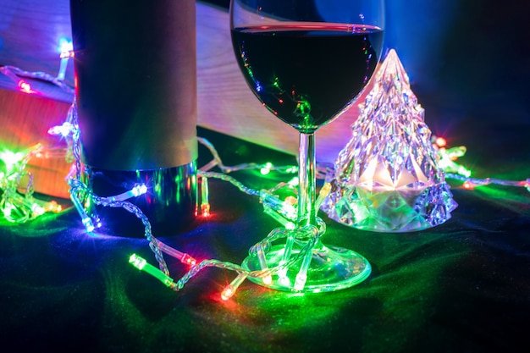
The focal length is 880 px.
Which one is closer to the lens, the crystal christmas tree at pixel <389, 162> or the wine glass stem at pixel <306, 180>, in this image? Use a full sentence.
In the depth comparison of the crystal christmas tree at pixel <389, 162> and the wine glass stem at pixel <306, 180>, the closer one is the wine glass stem.
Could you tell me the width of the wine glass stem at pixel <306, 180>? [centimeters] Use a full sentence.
The wine glass stem at pixel <306, 180> has a width of 0.9 centimeters.
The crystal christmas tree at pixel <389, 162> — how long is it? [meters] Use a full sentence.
The maximum extent of the crystal christmas tree at pixel <389, 162> is roughly 0.112 meters.
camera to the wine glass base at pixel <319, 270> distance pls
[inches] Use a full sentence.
Seen from the camera, the wine glass base at pixel <319, 270> lies at a depth of 18.3 inches.
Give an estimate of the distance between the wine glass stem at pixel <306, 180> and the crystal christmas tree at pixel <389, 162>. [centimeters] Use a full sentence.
The estimated distance from the crystal christmas tree at pixel <389, 162> to the wine glass stem at pixel <306, 180> is 10.0 centimeters.
